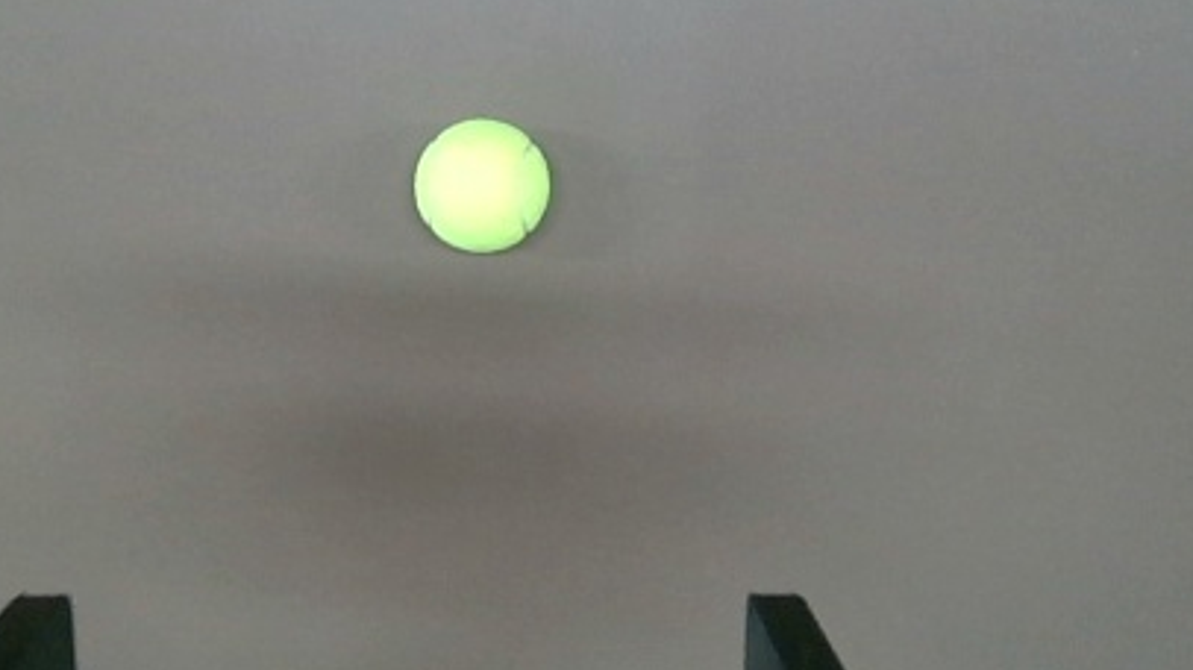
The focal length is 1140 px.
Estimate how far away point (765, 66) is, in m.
0.582
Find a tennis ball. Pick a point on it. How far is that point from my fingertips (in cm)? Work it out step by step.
Where the fingertips would meet: pixel (413, 614), depth ≈ 16.4 cm
Tennis ball: pixel (480, 171), depth ≈ 54.3 cm
Forward = object depth - fingertip depth = 54.3 - 16.4 = 37.9 cm
Right of the fingertips ≈ 0.8 cm
Down from the fingertips ≈ -6.8 cm
Straight-line distance = sqrt(forward^2 + right^2 + down^2) = sqrt(37.9^2 + 0.8^2 + (-6.8)^2) = 38.5 cm
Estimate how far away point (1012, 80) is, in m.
0.578
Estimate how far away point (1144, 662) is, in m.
0.617
